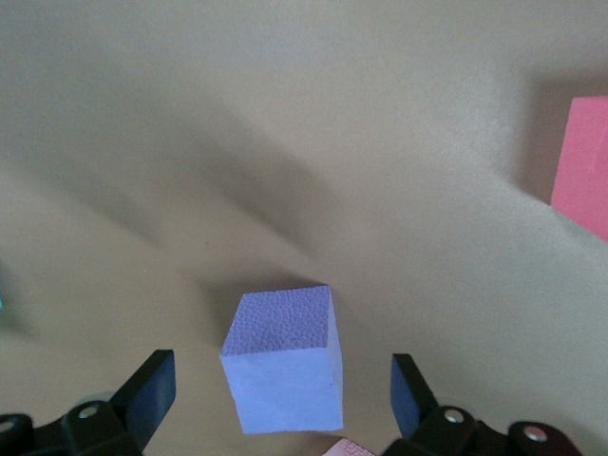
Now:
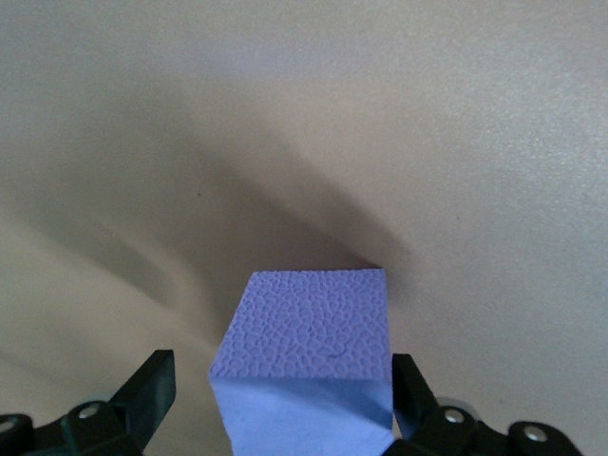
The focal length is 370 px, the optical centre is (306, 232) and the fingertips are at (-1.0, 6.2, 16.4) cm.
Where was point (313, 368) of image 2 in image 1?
[282, 346]
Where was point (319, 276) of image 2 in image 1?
[287, 293]
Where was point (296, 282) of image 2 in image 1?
[272, 298]
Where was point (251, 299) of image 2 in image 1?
[243, 311]
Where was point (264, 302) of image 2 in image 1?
[251, 312]
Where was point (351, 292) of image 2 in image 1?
[307, 301]
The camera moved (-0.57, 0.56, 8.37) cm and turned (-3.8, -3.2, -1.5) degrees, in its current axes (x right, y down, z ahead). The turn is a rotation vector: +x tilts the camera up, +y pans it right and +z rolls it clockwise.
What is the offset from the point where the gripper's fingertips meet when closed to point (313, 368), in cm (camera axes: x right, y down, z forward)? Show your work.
Match in image 1: (282, 346)
Lens distortion: small
Without the rotation = (282, 346) rotated by (3.8, 3.2, 1.5) degrees = (300, 319)
Parallax in y = 319 − 368 = -49 px
Pixels from centre = 319 − 232 = 87 px
Depth = (focal length × move down − pixels from centre × move ahead) / parallax = (370 × 0.56 − 87 × 8.37) / (-49) = (207.2 − 728.19) / (-49) = -520.99 / (-49) = 10.6 cm
Right of the camera = (x − centre x) × depth / focal length = (313 − 306) × 10.6 / 370 = 0.2 cm
Down from the camera = (y − centre y) × depth / focal length = (368 − 232) × 10.6 / 370 = 3.9 cm
From the fingertips = (right, down, depth) − fingertips = (0.2, 3.9, 10.6) − (-1.0, 6.2, 16.4) = (1.2, -2.3, -5.8) cm
Between the fingers? no
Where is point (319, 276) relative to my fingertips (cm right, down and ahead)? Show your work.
Match in image 1: (287, 293)
Lens distortion: small, but the shift is too small to rely on once the turn is undone
Estimated depth ≈ 15.8 cm
Right of the camera = (x − centre x) × depth / focal length = (319 − 306) × 15.8 / 370 = 0.6 cm
Down from the camera = (y − centre y) × depth / focal length = (276 − 232) × 15.8 / 370 = 1.9 cm
From the fingertips = (right, down, depth) − fingertips = (0.6, 1.9, 15.8) − (-1.0, 6.2, 16.4) = (1.6, -4.3, -0.6) cm
Between the fingers? no
